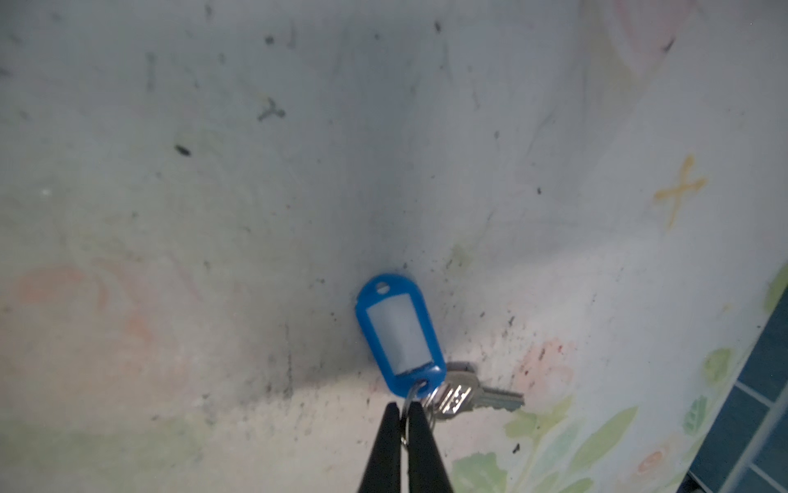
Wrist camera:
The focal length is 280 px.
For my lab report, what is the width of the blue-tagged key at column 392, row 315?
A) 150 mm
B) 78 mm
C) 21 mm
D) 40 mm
C

